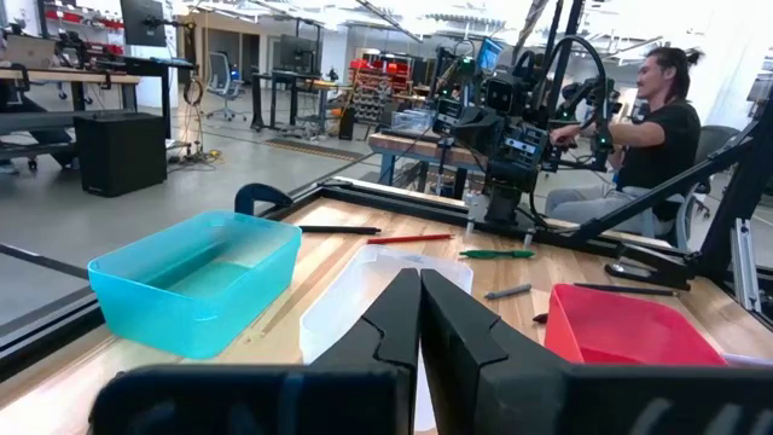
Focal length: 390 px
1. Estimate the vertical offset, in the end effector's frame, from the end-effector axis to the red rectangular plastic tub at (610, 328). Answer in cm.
20.1 cm down
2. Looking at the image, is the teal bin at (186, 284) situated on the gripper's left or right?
left
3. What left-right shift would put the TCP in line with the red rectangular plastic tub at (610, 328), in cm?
23.2 cm right
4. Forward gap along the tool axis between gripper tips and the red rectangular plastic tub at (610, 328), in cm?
26.6 cm
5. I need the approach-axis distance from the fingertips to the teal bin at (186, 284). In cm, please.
29.9 cm
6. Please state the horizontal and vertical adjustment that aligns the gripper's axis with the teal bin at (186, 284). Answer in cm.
24.5 cm left and 16.6 cm down
